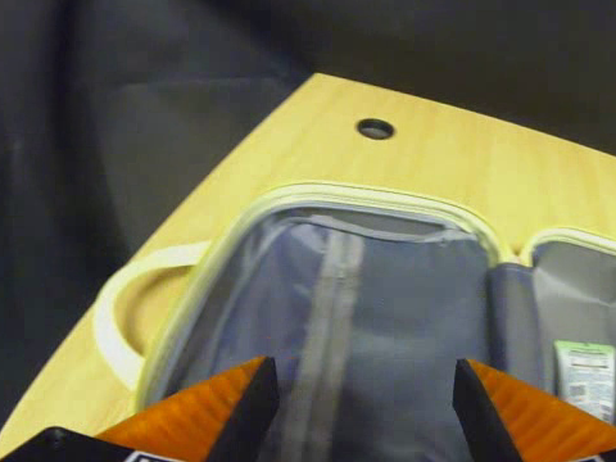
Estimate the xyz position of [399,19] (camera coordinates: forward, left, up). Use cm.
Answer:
(52.1, -12.9, 35.8)

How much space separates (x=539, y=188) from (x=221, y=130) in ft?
1.916

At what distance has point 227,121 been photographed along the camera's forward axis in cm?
74.5

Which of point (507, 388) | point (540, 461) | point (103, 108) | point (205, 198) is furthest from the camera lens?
point (103, 108)

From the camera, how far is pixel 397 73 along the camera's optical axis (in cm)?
61.4

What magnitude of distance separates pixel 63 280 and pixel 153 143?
0.373 metres

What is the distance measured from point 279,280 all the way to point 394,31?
457 millimetres

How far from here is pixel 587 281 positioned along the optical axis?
353mm

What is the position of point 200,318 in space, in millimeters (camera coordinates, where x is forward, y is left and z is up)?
(317, 88, -82)

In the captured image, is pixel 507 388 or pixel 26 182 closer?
pixel 507 388

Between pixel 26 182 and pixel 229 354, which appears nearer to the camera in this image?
pixel 229 354

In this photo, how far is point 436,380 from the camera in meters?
0.290

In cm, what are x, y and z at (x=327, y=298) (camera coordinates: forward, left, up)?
(36.5, -1.7, -7.0)

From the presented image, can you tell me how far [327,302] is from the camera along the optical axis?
1.187 feet

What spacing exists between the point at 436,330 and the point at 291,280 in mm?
141

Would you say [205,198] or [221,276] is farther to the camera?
[205,198]

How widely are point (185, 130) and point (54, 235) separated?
1.164 ft

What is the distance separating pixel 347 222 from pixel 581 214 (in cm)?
37.5

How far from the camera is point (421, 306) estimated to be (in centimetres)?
34.7

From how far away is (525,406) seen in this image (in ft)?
0.337

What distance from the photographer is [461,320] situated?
0.327 metres

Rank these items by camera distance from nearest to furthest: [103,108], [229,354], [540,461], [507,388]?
[540,461] < [507,388] < [229,354] < [103,108]

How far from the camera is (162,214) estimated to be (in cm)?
84.8
